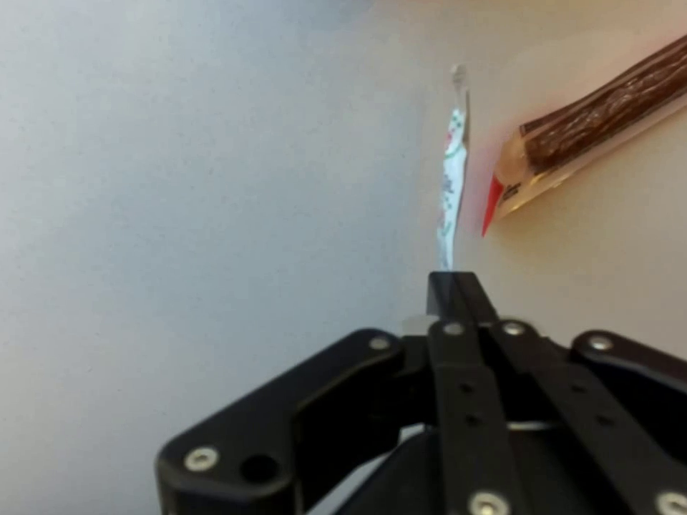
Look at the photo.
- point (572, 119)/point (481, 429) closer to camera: point (481, 429)
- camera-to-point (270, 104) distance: 20.8 centimetres
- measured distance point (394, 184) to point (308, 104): 4.9 centimetres
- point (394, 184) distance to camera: 22.3 centimetres
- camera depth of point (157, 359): 23.2 centimetres
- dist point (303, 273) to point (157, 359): 7.5 centimetres
